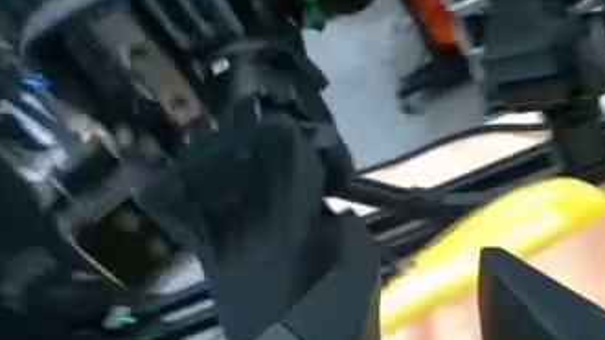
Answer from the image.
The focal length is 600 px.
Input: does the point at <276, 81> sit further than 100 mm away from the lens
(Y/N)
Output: Y
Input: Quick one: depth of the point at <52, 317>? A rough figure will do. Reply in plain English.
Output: The camera is separated from the point at <52, 317> by 72 cm.
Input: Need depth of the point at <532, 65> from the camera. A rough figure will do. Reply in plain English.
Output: The point at <532, 65> has a depth from the camera of 45 cm.
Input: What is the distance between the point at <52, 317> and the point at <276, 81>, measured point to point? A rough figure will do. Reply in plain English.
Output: The straight-line distance between the point at <52, 317> and the point at <276, 81> is 61 cm.
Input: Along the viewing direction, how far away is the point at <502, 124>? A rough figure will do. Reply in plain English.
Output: The point at <502, 124> appears at a camera distance of 67 cm.
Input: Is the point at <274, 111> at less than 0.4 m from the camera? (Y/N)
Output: Y
